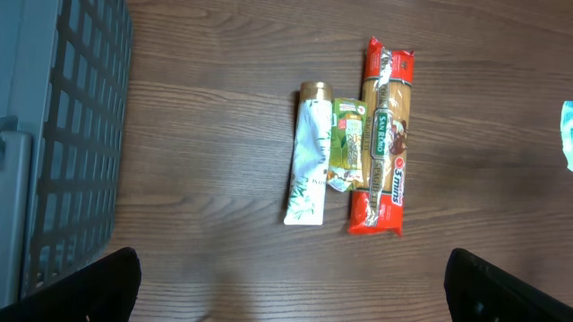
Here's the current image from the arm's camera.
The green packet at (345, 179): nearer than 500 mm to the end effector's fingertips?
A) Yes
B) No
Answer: A
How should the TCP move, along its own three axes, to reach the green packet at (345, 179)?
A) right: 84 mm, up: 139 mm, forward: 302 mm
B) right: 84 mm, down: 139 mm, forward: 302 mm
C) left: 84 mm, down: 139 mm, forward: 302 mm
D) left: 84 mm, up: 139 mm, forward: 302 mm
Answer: B
